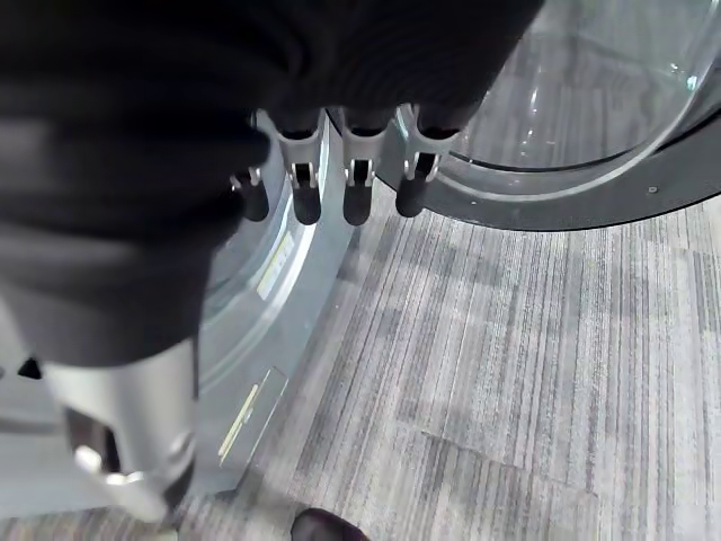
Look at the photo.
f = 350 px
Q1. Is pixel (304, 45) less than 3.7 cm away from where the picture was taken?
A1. No

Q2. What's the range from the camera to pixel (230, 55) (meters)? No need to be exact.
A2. 0.05 m

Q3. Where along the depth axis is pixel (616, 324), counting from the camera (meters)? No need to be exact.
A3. 0.55 m

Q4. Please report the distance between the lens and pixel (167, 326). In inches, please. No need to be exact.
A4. 3 in

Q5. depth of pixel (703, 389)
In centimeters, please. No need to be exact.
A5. 51 cm

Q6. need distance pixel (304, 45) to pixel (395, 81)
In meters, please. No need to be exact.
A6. 0.02 m

